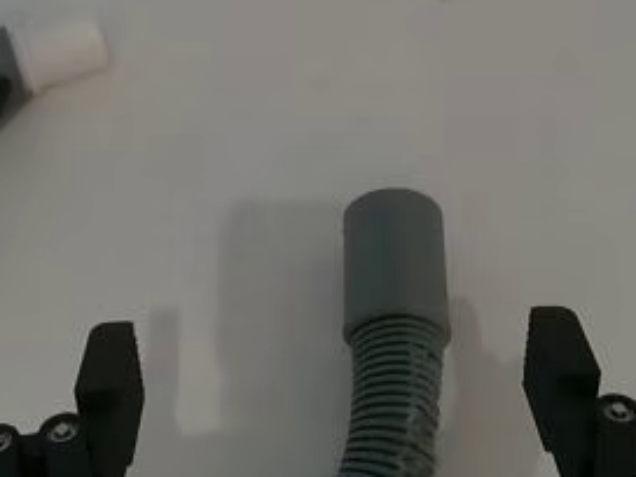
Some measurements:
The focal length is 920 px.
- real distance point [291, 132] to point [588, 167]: 9.5 centimetres
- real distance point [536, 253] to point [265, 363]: 8.7 centimetres
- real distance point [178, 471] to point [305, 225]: 8.1 centimetres
